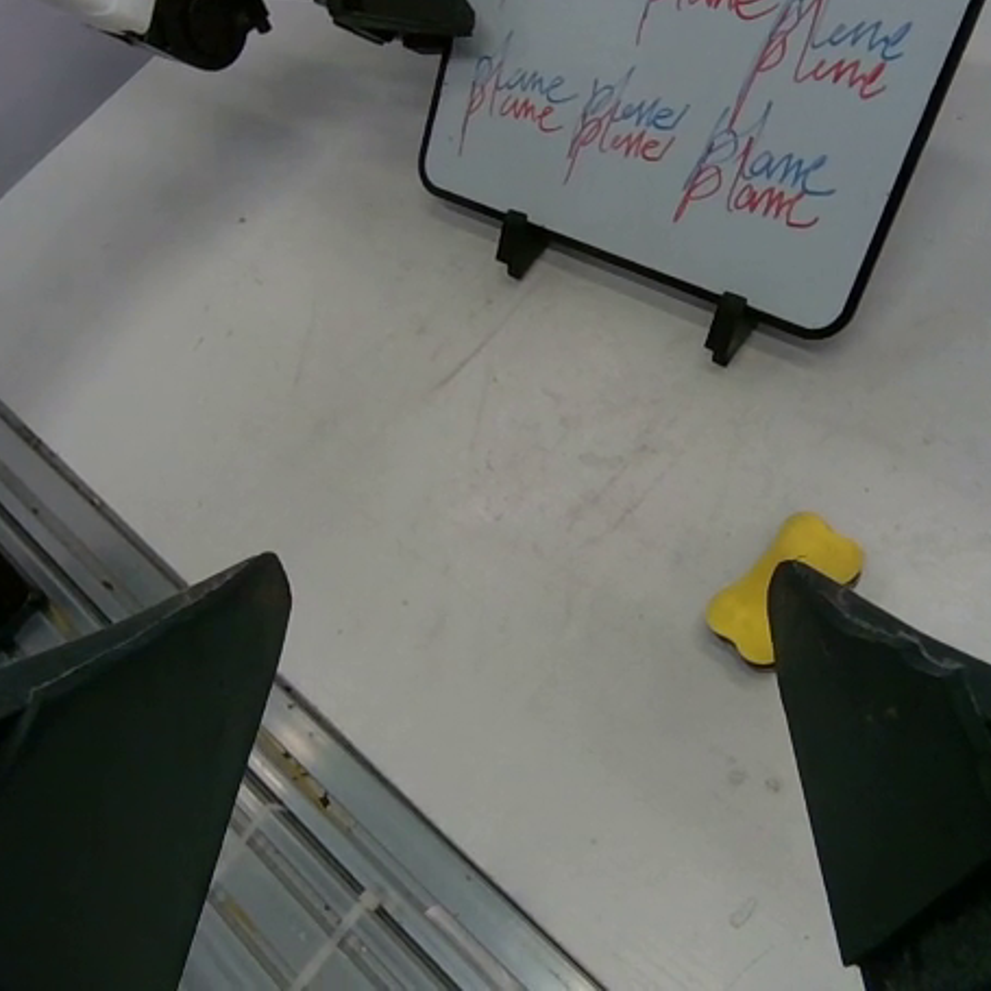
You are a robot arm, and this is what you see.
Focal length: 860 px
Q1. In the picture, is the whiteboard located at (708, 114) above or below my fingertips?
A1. Above.

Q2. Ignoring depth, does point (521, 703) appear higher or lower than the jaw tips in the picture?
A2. Lower.

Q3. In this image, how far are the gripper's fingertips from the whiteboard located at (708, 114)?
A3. 366 mm.

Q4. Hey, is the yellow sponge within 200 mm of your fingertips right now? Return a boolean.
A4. False

